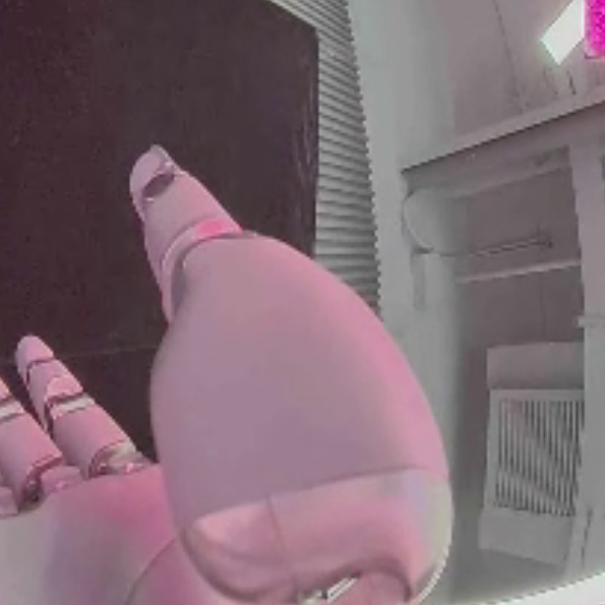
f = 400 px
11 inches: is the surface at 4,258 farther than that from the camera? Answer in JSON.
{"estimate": true}

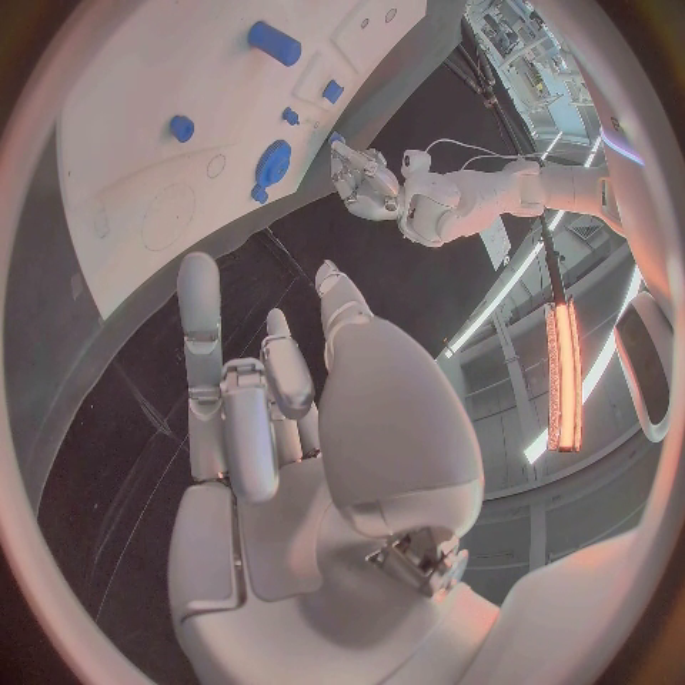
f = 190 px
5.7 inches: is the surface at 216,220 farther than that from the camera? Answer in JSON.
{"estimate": true}

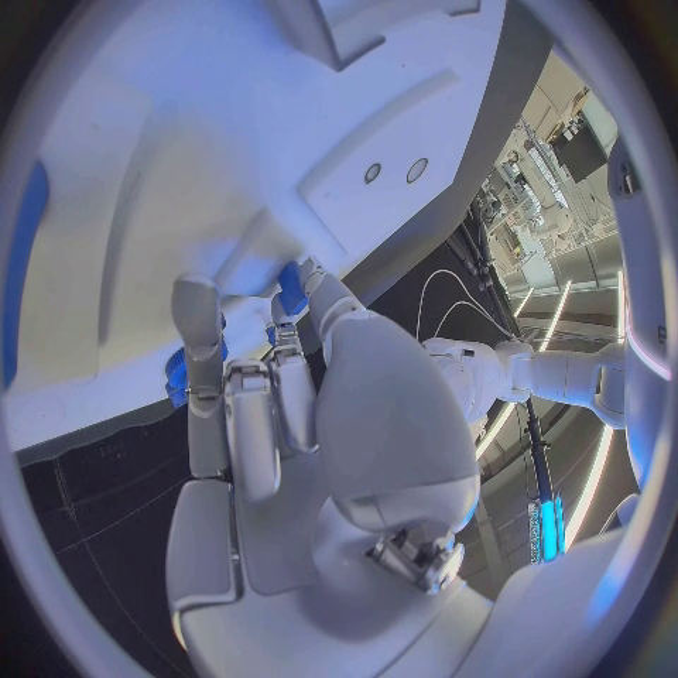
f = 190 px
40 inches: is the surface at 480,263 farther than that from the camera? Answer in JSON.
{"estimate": false}

